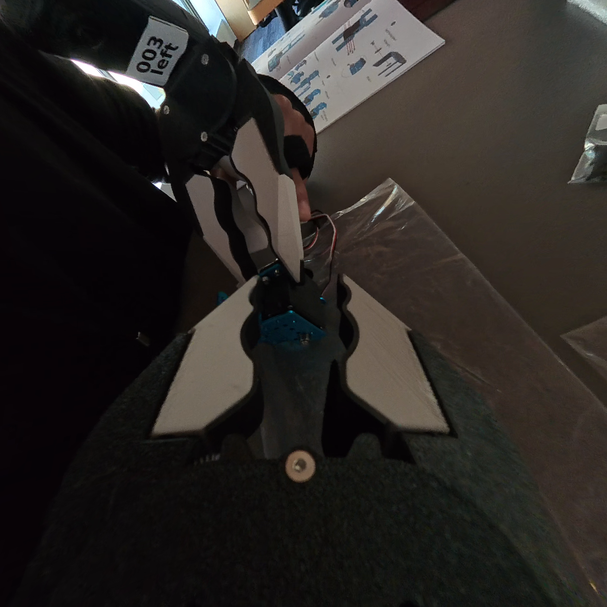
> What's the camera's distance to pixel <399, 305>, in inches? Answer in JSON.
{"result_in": 6.7}
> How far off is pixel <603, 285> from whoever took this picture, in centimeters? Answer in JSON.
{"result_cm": 12.3}
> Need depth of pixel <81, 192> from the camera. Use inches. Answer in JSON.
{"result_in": 9.6}
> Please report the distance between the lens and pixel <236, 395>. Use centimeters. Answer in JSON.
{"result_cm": 7.0}
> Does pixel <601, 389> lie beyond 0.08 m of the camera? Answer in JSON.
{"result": true}
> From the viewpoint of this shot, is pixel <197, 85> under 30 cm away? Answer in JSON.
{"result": true}
